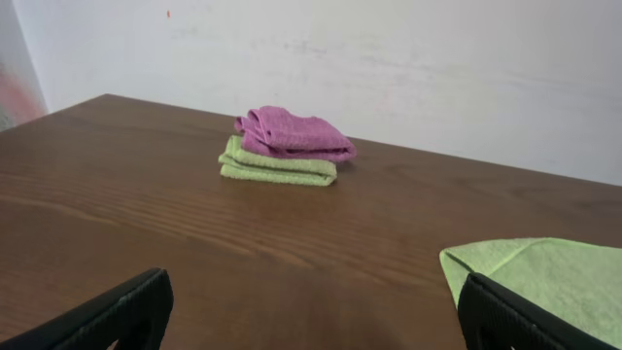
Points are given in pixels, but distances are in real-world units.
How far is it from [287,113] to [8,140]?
1.361ft

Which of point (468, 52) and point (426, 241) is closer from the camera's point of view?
point (426, 241)

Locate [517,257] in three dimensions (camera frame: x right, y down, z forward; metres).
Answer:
(0.243, 0.097, 0.373)

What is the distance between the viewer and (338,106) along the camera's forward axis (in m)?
0.633

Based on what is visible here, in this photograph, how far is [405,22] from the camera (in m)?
0.547

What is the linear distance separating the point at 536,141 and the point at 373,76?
334mm

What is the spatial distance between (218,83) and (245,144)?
29.9cm

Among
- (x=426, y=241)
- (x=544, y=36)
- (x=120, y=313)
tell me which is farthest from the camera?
(x=544, y=36)

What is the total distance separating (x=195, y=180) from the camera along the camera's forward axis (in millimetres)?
432

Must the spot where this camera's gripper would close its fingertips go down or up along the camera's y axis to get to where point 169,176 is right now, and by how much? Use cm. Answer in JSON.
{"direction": "up", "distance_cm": 3.3}

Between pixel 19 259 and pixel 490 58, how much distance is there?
69.6 cm

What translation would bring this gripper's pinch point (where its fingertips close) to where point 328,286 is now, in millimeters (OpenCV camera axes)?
(16, 74, 211)

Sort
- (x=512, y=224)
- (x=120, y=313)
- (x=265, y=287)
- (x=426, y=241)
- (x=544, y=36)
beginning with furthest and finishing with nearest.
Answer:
(x=544, y=36)
(x=512, y=224)
(x=426, y=241)
(x=265, y=287)
(x=120, y=313)

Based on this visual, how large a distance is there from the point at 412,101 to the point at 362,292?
0.416m

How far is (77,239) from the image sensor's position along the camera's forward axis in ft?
1.038

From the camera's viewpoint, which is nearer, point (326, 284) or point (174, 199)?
point (326, 284)

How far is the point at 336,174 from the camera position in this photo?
49.4 centimetres

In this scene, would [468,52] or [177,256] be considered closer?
[177,256]

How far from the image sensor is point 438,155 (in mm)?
603

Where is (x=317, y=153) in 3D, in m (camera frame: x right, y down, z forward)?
(0.005, -0.032, 0.451)

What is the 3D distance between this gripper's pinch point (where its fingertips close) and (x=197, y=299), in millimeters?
221

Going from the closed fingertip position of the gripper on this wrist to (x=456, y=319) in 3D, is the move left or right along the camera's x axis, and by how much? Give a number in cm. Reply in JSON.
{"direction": "right", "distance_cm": 13.3}

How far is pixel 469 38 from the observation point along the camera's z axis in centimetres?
54.1

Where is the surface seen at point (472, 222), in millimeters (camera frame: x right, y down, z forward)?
(216, 63, 426)

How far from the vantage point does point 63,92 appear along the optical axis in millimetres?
732

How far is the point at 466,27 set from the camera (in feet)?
1.754

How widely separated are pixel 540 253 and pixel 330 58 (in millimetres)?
453
